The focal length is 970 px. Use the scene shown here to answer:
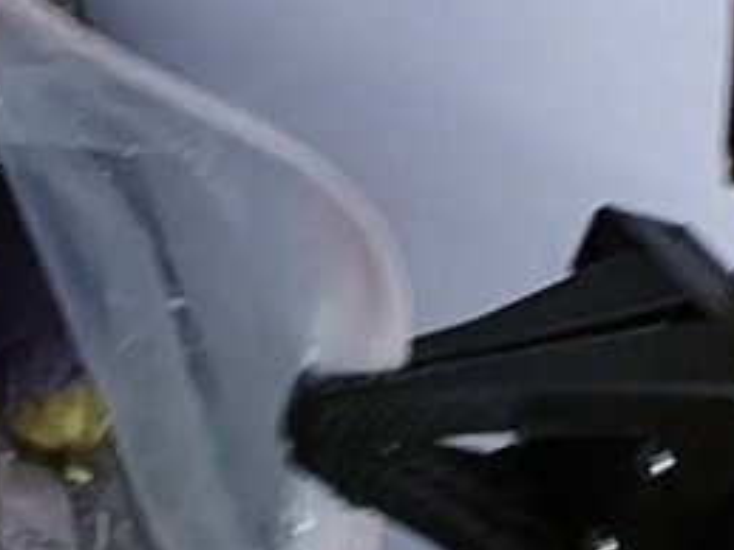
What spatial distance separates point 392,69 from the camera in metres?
0.623

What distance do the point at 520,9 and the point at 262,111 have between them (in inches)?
7.36

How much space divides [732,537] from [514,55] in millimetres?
462

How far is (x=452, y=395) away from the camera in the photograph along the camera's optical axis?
0.529 ft

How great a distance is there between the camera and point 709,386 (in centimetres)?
16.2

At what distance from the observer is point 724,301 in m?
0.186

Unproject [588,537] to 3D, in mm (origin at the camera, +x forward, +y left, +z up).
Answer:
(177, -43, -48)

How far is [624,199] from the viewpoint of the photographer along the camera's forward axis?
22.62 inches

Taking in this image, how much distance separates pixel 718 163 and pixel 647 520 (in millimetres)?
429

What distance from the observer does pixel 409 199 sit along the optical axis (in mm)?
619

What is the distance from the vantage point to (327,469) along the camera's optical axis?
0.540ft

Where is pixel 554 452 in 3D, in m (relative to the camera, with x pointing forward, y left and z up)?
(0.192, -0.038, -0.035)

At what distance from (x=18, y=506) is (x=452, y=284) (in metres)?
0.316

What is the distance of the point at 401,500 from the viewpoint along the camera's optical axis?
0.559 ft

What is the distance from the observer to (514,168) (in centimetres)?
59.7

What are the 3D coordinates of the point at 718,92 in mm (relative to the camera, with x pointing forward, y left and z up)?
(555, -213, 109)

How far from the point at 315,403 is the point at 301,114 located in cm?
50.0

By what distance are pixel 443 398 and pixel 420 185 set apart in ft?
1.518
